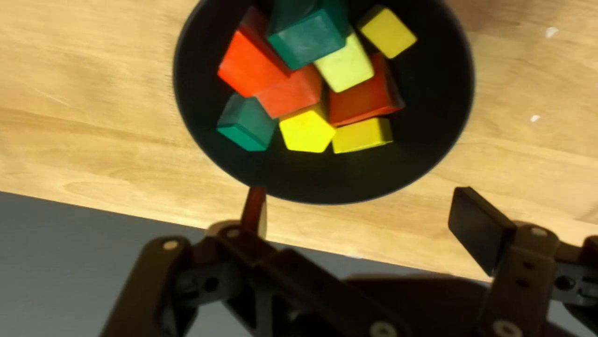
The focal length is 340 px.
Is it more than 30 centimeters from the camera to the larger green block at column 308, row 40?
nope
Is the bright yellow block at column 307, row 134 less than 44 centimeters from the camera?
yep
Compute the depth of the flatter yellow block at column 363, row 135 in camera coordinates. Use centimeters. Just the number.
24.2
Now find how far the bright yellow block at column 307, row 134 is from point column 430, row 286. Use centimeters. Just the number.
16.4
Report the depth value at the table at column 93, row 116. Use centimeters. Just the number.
31.4
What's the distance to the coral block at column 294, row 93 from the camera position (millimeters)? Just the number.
222
